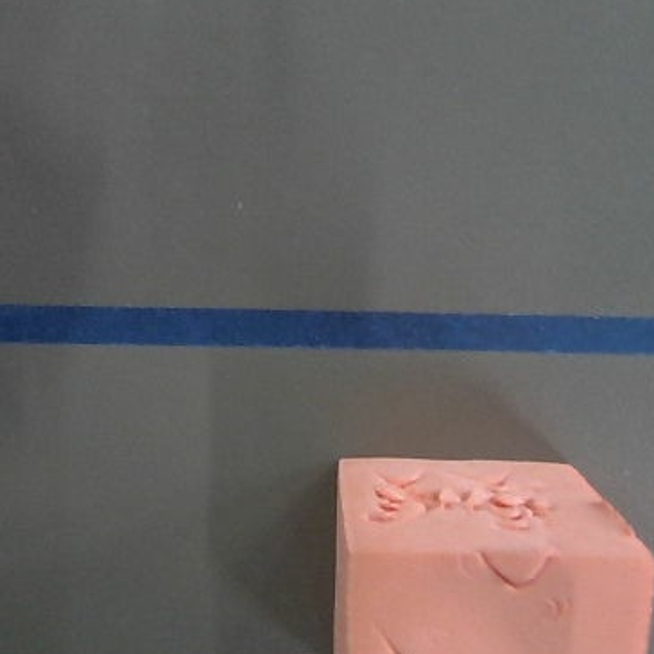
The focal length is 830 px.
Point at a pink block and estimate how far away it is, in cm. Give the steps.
Position in the image: (495, 585)
Edge pixels: (337, 597), (653, 597)
Apparent span = 653 - 337 = 316 px
Physical span ≈ 6.1 cm
Depth = focal length · physical span / apparent span = 830 · 6.1 / 316 = 16.0 cm
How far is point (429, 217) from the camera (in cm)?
21.0
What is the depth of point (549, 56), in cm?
20.6
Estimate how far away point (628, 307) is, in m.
0.21
